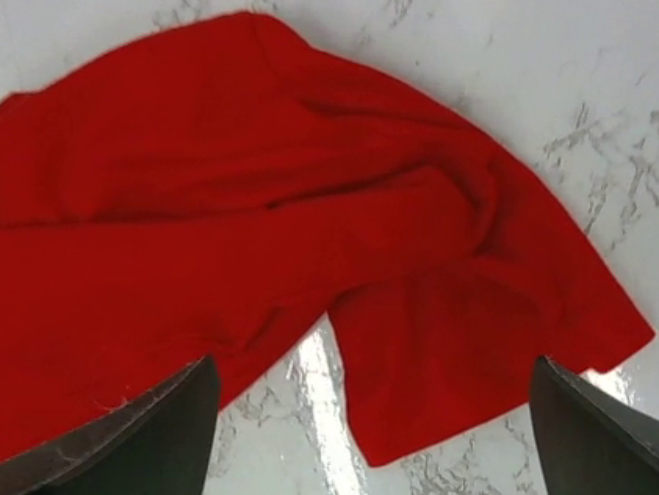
### Is the red cloth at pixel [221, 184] left or right of the robot hand?
1. left 2. right
1

### If the hand keeps moving straight where it points, how far until the fingertips are level with the red cloth?
1. 4.4 centimeters 2. 7.8 centimeters 3. 13.6 centimeters 4. 2.5 centimeters
3

